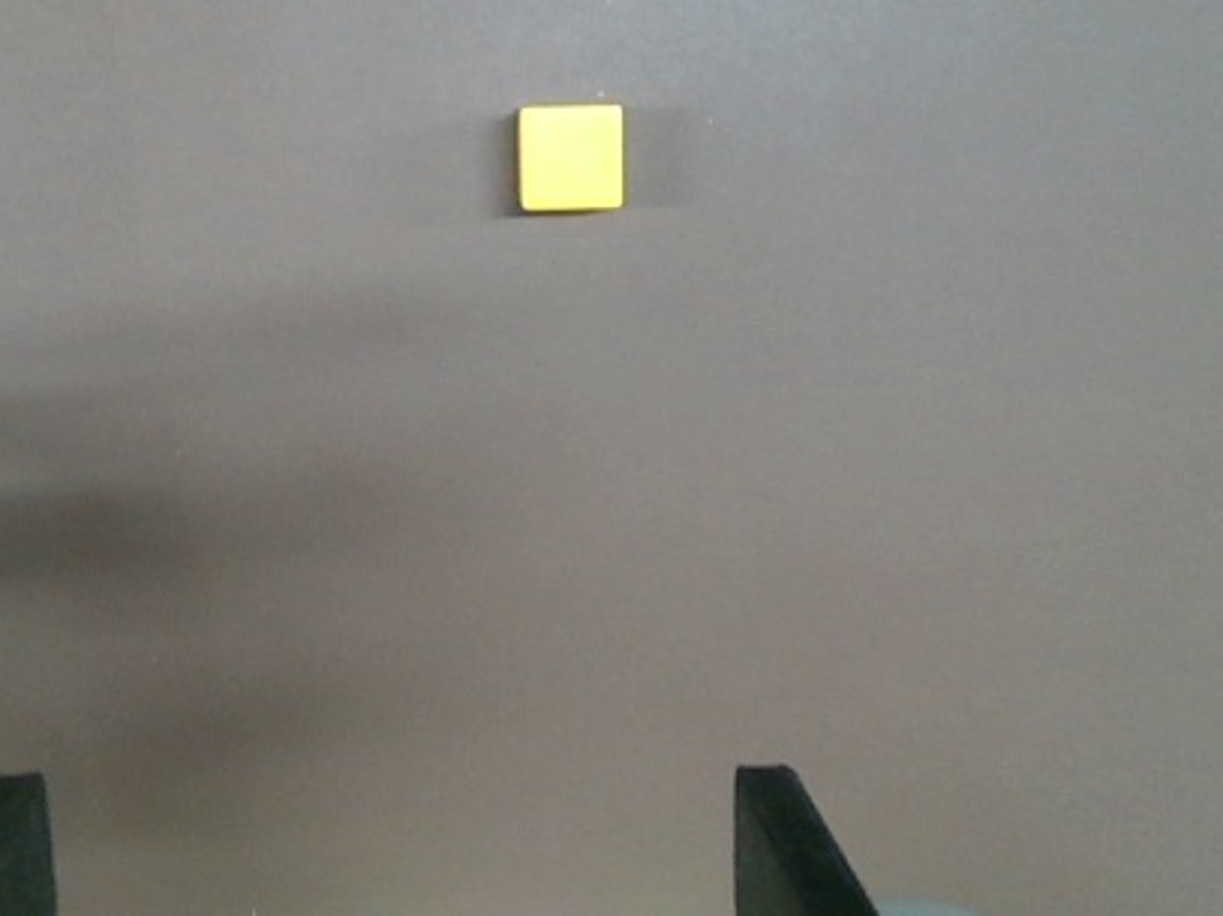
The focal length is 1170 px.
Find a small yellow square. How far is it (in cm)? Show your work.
Pixel: (566, 142)
Endpoints: (518, 159), (623, 159)
Span in pixels = 623 - 518 = 105 px
Real span ≈ 5.4 cm
Distance from the camera = focal length · real span / span in pixels = 1170 · 5.4 / 105 = 60.2 cm
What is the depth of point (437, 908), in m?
0.709
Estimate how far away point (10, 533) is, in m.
0.665
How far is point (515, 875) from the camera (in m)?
0.702
